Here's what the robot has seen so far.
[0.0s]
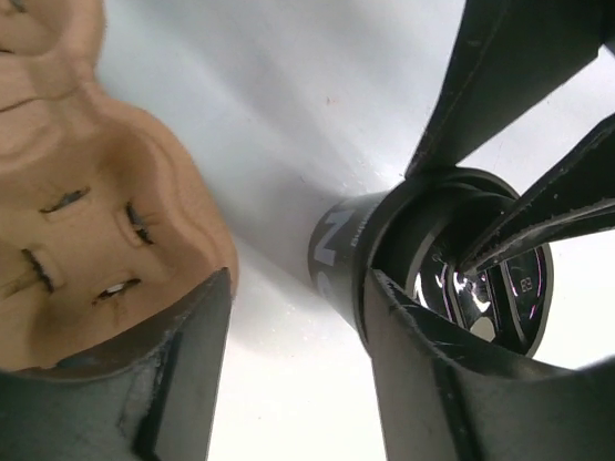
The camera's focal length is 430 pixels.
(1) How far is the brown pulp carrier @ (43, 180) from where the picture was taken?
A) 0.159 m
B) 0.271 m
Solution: A
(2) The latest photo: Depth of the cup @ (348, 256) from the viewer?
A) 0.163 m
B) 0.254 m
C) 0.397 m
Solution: A
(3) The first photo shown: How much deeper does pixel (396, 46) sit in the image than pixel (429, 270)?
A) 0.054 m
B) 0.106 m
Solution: B
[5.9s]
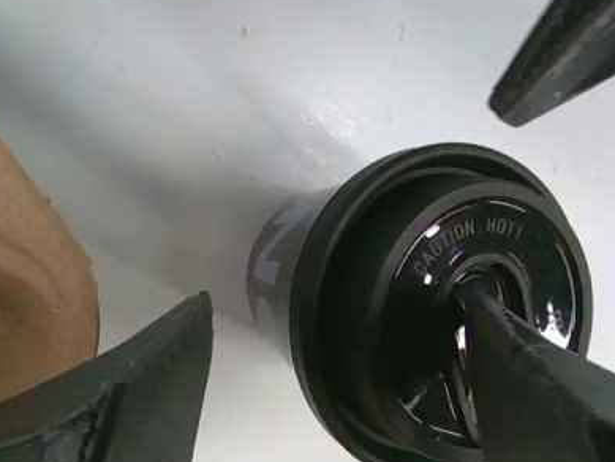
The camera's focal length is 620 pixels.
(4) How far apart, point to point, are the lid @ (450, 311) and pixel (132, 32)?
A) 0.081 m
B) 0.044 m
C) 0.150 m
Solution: C
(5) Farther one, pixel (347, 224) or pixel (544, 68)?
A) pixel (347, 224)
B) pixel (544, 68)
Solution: A
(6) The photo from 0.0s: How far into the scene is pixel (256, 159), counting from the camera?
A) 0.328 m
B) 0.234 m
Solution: B
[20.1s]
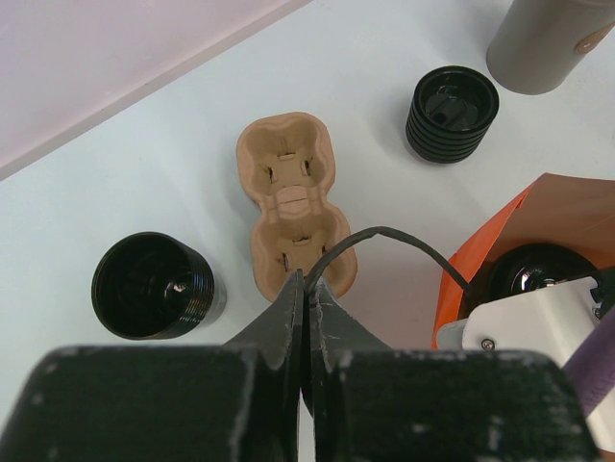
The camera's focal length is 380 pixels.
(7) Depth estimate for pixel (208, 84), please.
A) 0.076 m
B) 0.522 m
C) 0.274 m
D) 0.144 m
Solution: B
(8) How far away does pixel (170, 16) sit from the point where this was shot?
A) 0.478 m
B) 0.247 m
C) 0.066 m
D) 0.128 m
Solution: A
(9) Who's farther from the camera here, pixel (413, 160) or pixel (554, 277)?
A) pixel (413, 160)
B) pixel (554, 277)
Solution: A
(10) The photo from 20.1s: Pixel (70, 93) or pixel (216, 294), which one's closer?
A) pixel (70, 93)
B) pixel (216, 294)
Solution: B
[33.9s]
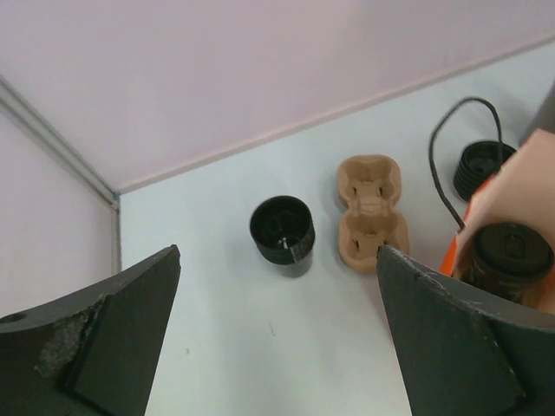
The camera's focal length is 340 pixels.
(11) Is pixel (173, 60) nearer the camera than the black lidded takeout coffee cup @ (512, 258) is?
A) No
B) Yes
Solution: A
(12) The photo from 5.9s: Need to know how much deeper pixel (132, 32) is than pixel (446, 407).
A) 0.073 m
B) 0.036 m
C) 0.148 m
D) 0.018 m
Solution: A
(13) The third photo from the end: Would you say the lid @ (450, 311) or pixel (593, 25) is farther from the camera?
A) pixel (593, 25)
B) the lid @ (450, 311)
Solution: B
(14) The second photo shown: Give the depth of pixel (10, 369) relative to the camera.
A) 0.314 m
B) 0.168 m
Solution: B
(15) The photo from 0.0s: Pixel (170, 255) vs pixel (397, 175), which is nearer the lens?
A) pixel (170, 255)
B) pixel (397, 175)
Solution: A
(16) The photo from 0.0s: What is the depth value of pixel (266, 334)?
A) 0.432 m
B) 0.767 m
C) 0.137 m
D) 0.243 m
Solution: D
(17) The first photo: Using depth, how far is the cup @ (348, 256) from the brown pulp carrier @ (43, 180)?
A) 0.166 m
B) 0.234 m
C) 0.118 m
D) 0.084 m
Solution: C
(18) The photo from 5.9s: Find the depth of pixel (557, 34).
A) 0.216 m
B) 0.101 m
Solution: B
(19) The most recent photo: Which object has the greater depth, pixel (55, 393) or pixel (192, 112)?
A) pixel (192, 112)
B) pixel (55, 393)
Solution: A
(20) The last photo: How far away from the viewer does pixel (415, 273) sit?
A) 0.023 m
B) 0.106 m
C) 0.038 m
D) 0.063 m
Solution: B
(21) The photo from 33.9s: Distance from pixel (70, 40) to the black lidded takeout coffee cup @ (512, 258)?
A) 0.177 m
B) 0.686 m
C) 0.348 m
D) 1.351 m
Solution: B
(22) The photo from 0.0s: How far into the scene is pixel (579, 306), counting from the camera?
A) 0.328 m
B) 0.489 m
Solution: A
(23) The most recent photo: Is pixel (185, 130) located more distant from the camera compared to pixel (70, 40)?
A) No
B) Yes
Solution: B
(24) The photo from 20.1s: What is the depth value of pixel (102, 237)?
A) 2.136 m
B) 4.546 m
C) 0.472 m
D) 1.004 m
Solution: C
